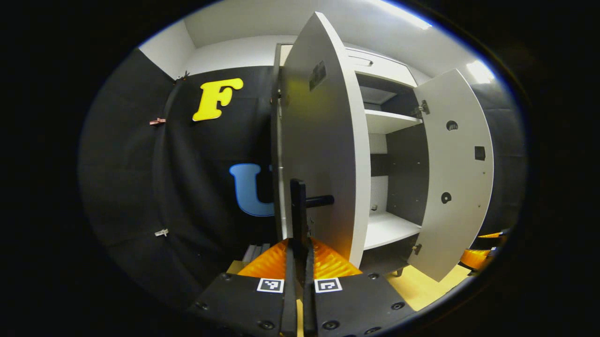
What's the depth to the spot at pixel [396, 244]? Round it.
I'd estimate 20 inches.
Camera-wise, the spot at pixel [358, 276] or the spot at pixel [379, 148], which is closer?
I'd say the spot at pixel [358, 276].
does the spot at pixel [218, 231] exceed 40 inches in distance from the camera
Nope
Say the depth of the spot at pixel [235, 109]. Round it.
Around 24 inches.
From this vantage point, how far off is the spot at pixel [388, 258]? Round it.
It's about 18 inches away.
